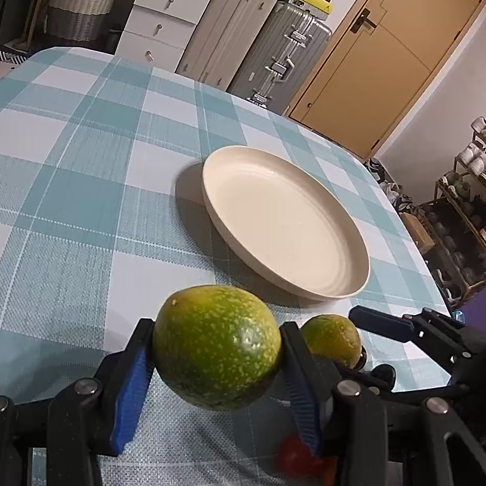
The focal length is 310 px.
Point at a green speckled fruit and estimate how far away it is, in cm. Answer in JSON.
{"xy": [217, 347], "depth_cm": 9.5}
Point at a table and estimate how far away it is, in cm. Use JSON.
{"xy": [34, 213], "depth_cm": 19.4}
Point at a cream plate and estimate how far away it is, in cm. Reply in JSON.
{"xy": [284, 221], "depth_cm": 31.8}
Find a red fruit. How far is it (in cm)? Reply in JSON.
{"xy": [296, 456], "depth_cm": 14.2}
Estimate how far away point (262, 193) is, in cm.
33.2
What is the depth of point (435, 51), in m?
1.629
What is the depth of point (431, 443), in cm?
5.1
